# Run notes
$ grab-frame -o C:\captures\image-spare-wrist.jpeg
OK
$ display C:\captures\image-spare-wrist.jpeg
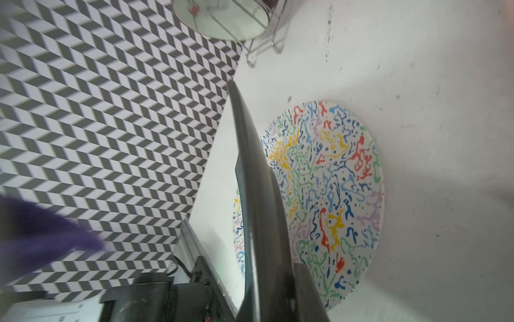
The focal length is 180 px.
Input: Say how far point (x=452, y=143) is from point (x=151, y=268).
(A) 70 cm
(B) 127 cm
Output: (A) 70 cm
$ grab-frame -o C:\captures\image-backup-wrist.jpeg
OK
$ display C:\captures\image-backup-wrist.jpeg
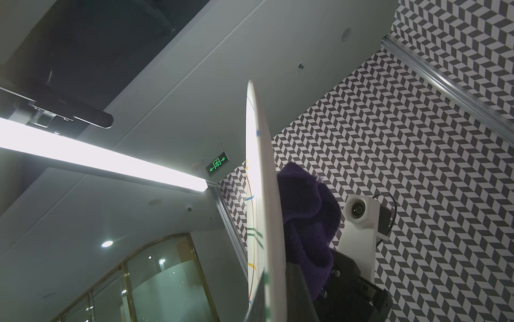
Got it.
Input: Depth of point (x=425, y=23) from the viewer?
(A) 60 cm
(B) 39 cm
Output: (A) 60 cm
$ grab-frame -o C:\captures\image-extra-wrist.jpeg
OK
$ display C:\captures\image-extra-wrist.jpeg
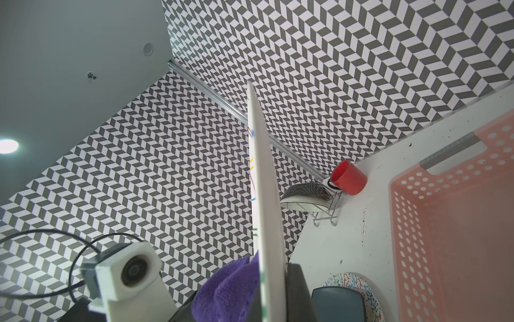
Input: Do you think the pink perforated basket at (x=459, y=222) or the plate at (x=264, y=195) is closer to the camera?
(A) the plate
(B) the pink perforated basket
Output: (A) the plate
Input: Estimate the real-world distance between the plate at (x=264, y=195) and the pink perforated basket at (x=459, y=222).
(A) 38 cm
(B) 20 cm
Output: (A) 38 cm
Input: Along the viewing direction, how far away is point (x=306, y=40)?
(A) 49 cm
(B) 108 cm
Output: (A) 49 cm
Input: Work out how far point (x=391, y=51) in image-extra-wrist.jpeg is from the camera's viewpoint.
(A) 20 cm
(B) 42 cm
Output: (B) 42 cm
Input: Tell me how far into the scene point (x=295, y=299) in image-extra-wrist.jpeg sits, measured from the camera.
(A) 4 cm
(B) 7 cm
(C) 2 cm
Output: (B) 7 cm
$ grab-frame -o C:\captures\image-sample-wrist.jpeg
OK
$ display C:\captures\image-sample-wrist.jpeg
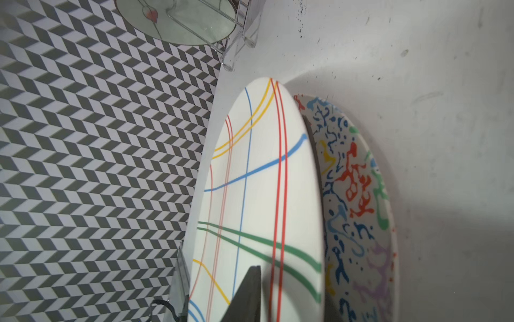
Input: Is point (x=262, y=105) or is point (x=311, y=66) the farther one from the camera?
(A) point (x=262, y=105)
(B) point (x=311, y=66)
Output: (B) point (x=311, y=66)
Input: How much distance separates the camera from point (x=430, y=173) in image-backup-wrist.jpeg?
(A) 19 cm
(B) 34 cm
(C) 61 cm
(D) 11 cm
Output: (C) 61 cm
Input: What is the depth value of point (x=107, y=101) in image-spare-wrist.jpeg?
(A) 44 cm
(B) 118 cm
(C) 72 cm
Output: (A) 44 cm
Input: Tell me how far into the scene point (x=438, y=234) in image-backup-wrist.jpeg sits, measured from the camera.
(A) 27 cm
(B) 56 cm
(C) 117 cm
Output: (B) 56 cm
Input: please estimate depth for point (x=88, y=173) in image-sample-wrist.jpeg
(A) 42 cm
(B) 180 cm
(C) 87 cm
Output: (A) 42 cm
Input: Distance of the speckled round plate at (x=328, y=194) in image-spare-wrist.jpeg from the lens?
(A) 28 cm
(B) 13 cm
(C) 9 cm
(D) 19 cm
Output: (D) 19 cm
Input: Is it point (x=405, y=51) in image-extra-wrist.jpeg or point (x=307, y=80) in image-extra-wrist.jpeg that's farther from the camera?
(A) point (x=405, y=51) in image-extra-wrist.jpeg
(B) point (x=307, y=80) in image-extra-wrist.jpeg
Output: (B) point (x=307, y=80) in image-extra-wrist.jpeg
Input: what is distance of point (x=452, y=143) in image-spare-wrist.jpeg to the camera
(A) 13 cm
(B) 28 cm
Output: (A) 13 cm
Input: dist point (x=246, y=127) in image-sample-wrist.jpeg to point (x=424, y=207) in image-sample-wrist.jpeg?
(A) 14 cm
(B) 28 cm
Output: (A) 14 cm
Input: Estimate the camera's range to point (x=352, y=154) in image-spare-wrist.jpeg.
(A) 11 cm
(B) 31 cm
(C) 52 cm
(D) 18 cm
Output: (D) 18 cm
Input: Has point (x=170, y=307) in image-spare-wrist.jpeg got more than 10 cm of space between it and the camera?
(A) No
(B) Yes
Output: (B) Yes
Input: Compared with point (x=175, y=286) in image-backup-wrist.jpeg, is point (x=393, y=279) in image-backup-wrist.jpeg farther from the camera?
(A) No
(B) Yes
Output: (B) Yes
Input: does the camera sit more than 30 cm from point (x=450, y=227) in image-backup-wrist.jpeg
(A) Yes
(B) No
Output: (A) Yes
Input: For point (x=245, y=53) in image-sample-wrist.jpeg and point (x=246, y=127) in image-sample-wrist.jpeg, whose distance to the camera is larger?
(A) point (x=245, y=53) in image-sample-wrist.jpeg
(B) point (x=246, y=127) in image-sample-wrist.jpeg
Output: (A) point (x=245, y=53) in image-sample-wrist.jpeg
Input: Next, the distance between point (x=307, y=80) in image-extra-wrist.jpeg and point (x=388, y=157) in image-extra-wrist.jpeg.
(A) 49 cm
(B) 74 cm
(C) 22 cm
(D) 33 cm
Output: (D) 33 cm
